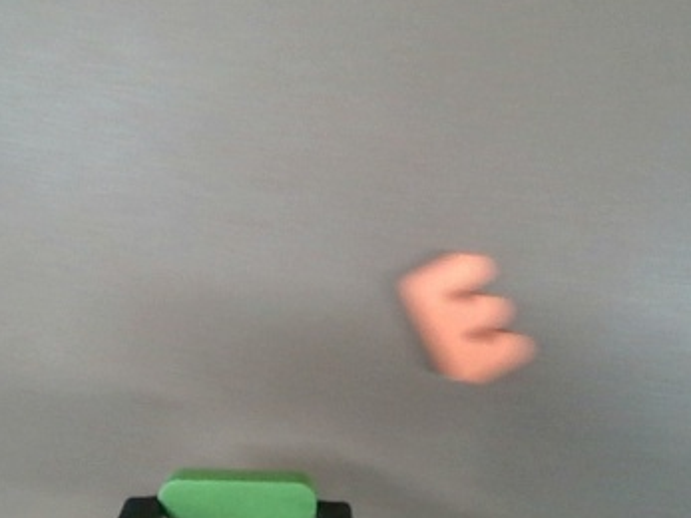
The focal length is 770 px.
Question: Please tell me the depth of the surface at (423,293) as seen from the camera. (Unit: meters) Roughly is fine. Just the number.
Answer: 0.21

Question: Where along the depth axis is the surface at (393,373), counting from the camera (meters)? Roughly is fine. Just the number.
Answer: 0.21

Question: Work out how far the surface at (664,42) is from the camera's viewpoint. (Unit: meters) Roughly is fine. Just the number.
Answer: 0.22

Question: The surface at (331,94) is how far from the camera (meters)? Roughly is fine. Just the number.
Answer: 0.21

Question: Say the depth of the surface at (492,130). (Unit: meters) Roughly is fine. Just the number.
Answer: 0.21

